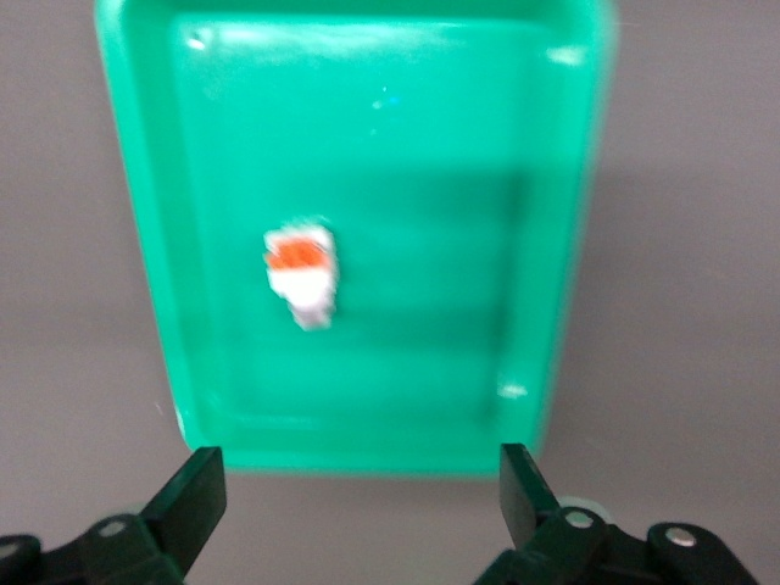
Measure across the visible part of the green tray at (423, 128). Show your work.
Actual size ≈ 26.7 cm
Edge pixels: (140, 237), (578, 237)
Apparent size = 578 - 140 = 438 px
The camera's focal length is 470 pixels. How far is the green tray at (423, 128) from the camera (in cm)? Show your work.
Depth = focal length × actual size / apparent size = 470 × 26.7 / 438 = 28.7 cm
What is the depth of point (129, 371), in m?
0.366
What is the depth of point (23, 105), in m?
0.287
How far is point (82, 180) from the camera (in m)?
0.306
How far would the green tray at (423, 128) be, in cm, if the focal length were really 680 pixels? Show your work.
Depth = focal length × actual size / apparent size = 680 × 26.7 / 438 = 41.5 cm
